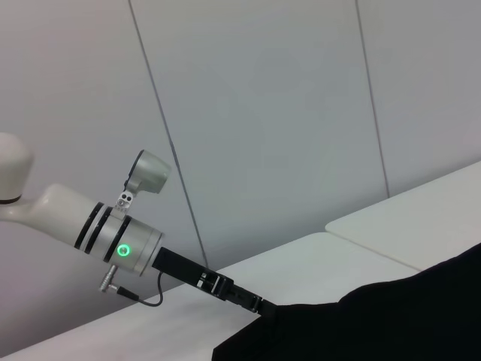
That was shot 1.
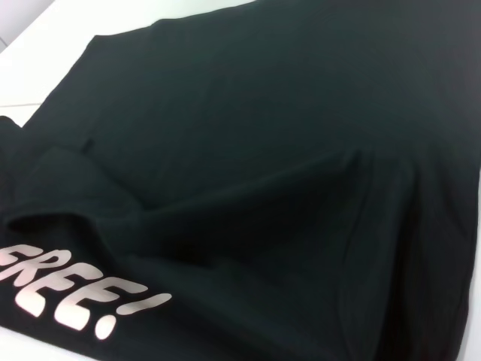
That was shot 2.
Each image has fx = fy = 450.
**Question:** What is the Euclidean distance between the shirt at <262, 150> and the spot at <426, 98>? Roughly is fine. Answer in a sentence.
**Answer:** The distance is about 0.13 m.

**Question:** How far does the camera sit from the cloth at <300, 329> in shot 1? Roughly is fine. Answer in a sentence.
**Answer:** It's about 0.52 m away.

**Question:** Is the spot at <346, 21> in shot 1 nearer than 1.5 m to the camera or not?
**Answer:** yes

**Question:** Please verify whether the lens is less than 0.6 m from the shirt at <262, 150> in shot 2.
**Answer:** yes

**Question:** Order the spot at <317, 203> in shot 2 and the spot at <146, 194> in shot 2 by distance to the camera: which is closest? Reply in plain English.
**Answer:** The spot at <317, 203> in shot 2, by the look of it.

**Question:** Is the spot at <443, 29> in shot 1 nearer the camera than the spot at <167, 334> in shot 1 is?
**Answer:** no

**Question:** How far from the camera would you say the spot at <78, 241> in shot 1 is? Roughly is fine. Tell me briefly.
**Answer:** Around 0.45 m.

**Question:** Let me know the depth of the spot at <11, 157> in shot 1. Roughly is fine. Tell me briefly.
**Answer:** Approximately 0.42 m.

